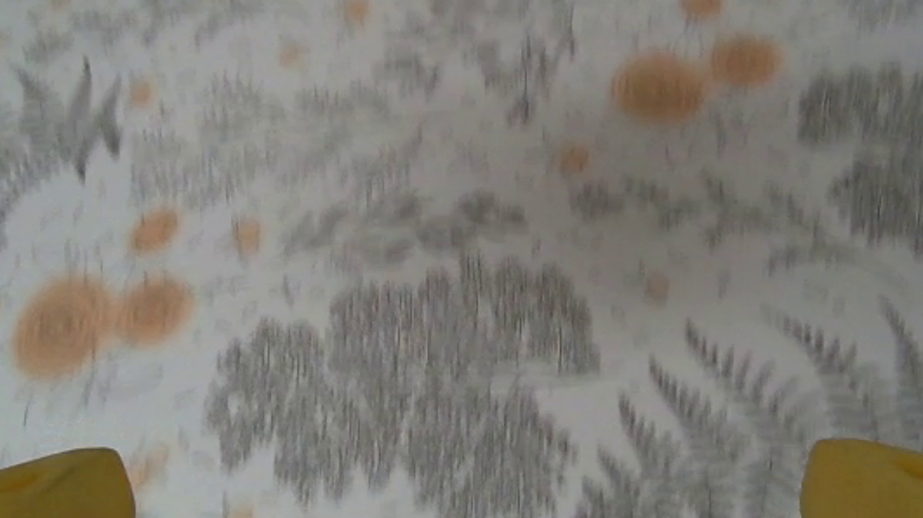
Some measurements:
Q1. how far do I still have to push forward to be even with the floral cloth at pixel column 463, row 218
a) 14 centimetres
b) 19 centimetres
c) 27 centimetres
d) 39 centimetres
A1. b

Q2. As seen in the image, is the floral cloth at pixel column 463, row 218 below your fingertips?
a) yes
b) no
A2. b

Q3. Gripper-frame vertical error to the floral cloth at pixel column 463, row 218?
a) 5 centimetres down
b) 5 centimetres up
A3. a

